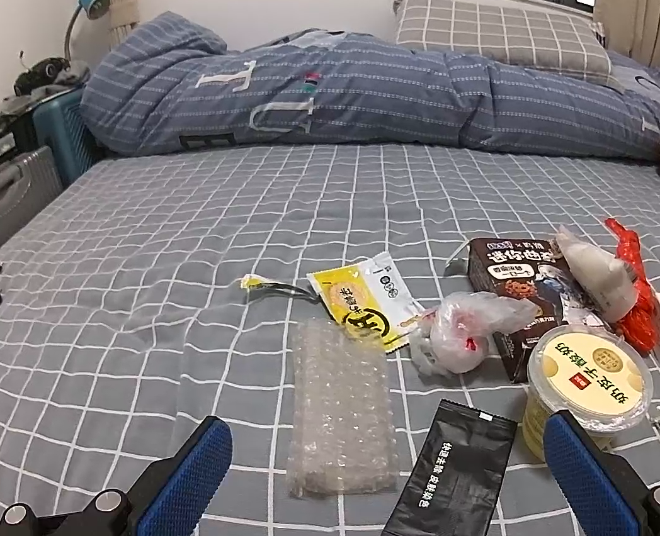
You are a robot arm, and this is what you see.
Query: Camera distance of the point at column 423, row 534 in m? Round it. Format: JSON
Result: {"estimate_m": 0.18}
Query: Of the point at column 125, row 333 and the point at column 212, row 435, which is a longer way from the camera? Format: JSON
Result: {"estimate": "point at column 125, row 333"}
Query: How far are the point at column 87, row 390 and the point at column 212, row 435 from each other in m? Round it. Format: JSON
Result: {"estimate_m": 0.28}
Query: Identify the one closer to the camera: the point at column 477, row 142 or the point at column 87, row 390. Format: JSON
Result: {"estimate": "point at column 87, row 390"}
Query: How far is the point at column 423, row 534 from the point at column 71, row 382 in m? Round it. Format: JSON
Result: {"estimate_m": 0.33}
Query: Find the distance between the point at column 71, row 382 and the camera. (in m) Round it. Format: JSON
Result: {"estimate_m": 0.30}
Query: Please tell me the depth of the point at column 536, row 246 as seen from the camera. (in m) Round it. Format: JSON
Result: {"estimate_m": 0.36}
Query: So how far is the point at column 477, row 142 from the point at column 536, row 246 in m? Round it. Format: JSON
Result: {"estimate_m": 0.54}
